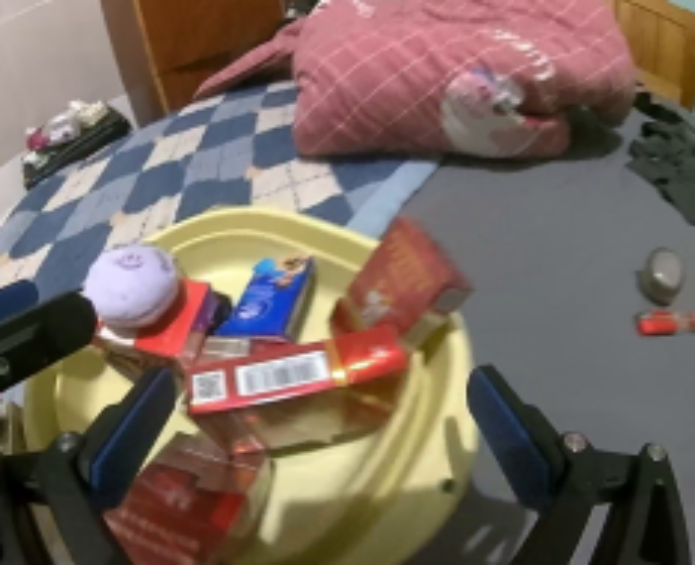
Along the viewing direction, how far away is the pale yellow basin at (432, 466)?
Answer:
Around 5.6 in
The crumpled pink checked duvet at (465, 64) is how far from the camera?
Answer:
Around 11.9 in
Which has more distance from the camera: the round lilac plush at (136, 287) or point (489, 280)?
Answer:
Point (489, 280)
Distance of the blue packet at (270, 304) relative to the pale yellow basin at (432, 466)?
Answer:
Around 5.5 in
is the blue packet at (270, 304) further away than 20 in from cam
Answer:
No
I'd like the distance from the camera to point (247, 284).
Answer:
Around 9.4 in
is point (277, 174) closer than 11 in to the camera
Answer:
No
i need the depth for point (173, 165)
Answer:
Around 17.8 in
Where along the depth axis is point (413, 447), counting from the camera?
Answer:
Around 6.2 in
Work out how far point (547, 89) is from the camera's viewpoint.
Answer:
Around 12.0 in
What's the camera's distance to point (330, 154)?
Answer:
Around 16.8 in
